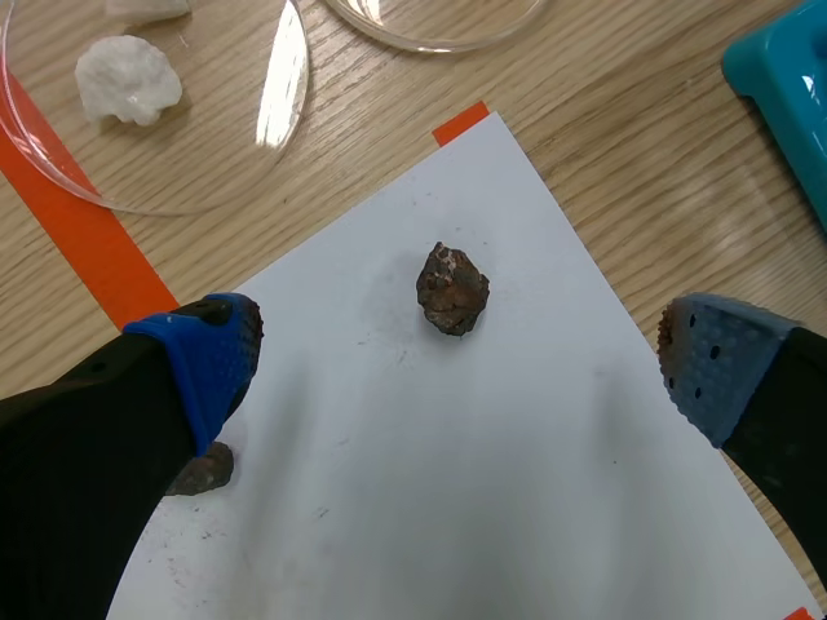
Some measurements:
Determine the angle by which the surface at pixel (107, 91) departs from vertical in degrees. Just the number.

61

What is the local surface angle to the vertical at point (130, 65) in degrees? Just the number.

68

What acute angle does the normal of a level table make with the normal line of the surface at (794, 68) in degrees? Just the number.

5

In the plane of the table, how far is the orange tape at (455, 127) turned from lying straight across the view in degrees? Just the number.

34

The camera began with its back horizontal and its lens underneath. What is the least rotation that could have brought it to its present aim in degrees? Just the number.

3

